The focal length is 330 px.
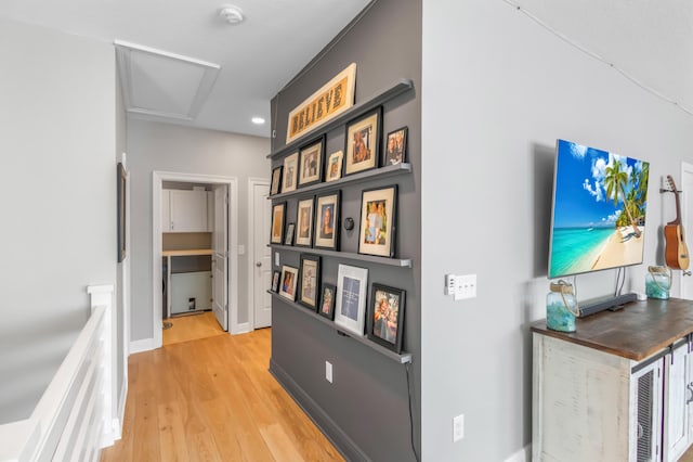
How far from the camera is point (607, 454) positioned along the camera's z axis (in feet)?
4.96

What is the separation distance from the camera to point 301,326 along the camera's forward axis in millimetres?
2562

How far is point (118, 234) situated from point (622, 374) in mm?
2912

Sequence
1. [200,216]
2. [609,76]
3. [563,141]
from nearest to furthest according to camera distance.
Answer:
[563,141], [609,76], [200,216]

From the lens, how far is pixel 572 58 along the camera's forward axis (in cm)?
215

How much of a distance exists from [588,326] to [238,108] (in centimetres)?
333

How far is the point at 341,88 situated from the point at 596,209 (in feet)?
5.78

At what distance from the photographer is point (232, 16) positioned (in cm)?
186

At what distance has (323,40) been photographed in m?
2.14

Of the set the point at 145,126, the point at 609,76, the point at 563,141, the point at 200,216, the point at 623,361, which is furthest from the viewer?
the point at 200,216

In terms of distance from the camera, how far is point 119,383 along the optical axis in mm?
2398

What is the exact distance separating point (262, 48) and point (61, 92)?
1.24 m

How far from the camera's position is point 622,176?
7.34 feet

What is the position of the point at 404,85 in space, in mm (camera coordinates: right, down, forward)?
(257, -647, 1471)

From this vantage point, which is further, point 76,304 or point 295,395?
point 295,395

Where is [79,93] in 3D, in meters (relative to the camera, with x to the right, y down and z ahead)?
(-1.63, -0.84, 2.03)

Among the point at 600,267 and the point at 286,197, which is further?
the point at 286,197

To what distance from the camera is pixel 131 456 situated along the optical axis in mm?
2008

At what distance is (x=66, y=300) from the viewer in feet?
6.53

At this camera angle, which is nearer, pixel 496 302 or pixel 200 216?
pixel 496 302

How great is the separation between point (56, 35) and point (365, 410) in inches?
112

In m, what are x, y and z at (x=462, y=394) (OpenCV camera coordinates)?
(0.56, 0.79, 1.60)

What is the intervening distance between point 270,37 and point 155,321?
3260 mm
